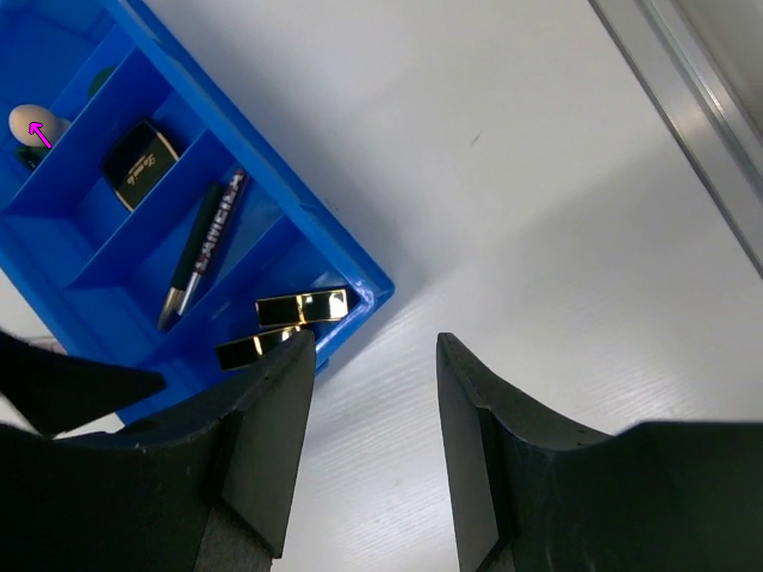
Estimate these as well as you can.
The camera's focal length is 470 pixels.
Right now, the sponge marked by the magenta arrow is 0.374 m from the gripper tips.
